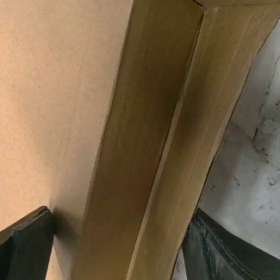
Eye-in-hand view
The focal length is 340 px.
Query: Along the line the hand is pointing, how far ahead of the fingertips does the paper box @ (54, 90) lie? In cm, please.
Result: 3.1 centimetres.
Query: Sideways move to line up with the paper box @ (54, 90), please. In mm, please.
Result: 25 millimetres left.
